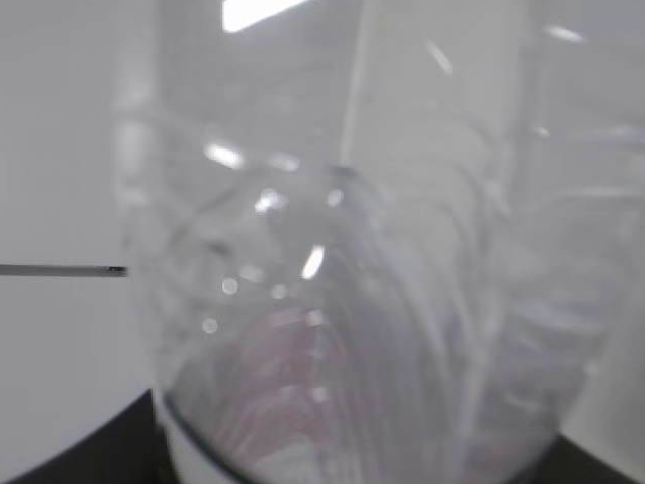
In this image, the depth of the spot at (x=77, y=350) is roughly 36.3 centimetres.
Seen from the camera, the spot at (x=568, y=242) lies at a depth of 24.1 centimetres.
The scene depth at the spot at (x=17, y=115) is 33.9 centimetres.
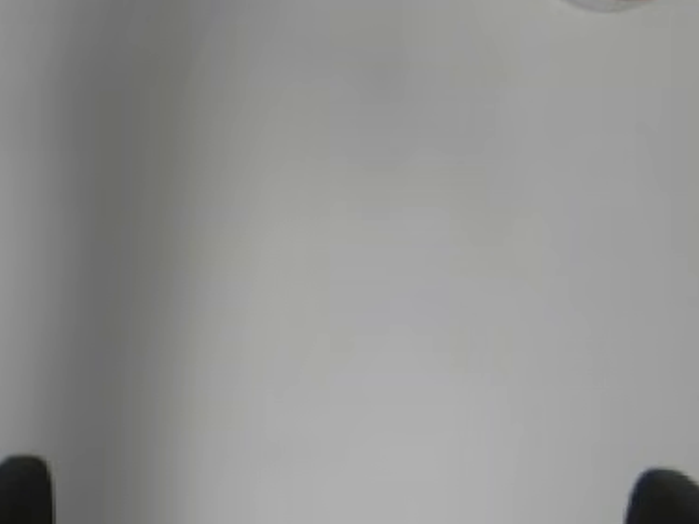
In this image, the depth of the spot at (x=220, y=414) is roughly 35.2 centimetres.
Seen from the camera, the spot at (x=537, y=96) lies at a depth of 35.0 centimetres.
The scene depth at the spot at (x=604, y=235) is 35.3 centimetres.
